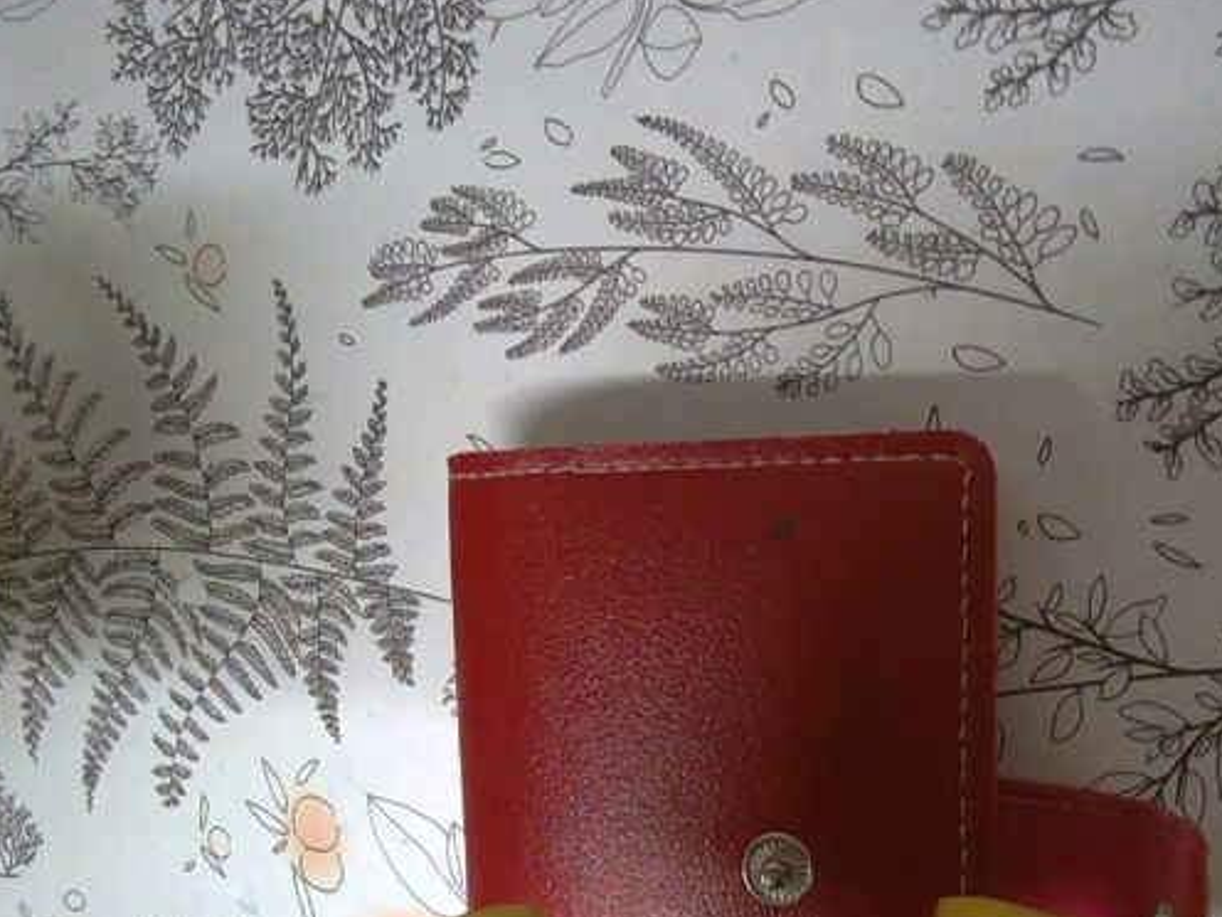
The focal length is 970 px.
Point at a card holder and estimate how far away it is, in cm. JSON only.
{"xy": [723, 654], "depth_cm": 11.2}
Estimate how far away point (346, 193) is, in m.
0.155
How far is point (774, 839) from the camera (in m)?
0.111
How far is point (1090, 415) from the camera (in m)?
0.117
